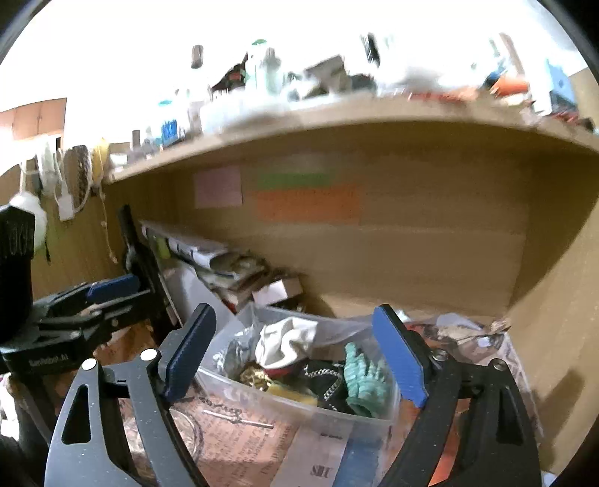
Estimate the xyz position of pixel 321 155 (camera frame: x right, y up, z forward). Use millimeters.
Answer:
(46, 157, 366)

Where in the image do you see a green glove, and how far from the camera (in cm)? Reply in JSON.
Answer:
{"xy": [365, 378], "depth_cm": 23.0}

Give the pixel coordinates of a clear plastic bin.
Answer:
[300, 408]

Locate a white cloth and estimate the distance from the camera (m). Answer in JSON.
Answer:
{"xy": [286, 343], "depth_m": 0.291}

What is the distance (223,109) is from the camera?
0.528 feet

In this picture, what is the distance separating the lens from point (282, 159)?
1.305ft

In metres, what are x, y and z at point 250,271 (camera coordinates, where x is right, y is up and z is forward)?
(-0.082, -0.043, 0.433)

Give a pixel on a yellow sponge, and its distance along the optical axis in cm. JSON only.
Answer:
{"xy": [289, 392], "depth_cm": 23.6}

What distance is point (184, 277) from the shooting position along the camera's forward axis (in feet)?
1.312

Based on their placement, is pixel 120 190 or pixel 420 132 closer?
pixel 420 132

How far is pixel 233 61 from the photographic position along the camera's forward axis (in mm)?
305

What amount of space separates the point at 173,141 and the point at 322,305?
0.394 metres

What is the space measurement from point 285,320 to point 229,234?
272 mm

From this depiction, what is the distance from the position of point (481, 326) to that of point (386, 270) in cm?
23.3

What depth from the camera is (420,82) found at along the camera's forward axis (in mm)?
140

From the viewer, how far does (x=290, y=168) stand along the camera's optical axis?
0.397 metres

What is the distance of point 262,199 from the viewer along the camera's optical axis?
1.457 ft

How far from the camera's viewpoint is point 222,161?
40.7 centimetres

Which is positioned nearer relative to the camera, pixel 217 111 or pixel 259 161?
pixel 217 111

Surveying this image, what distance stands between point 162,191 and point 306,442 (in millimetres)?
600

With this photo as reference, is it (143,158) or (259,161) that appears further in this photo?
(259,161)
